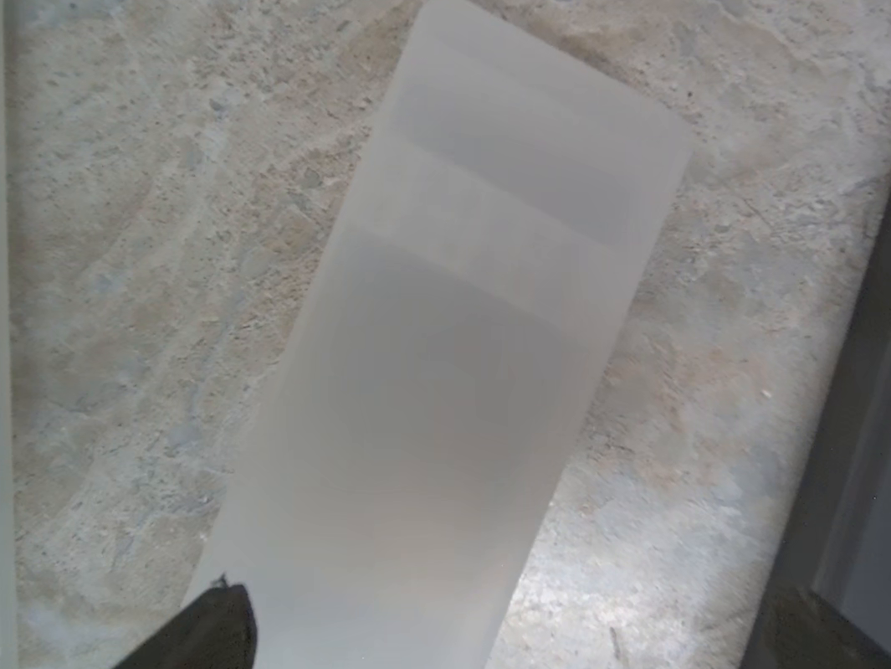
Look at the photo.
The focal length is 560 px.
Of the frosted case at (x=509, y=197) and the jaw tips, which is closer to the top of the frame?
the frosted case at (x=509, y=197)
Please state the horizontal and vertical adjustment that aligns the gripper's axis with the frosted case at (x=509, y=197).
2 mm to the left and 48 mm up
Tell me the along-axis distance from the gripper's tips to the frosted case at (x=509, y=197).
53 mm
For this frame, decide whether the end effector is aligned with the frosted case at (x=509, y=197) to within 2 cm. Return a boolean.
false
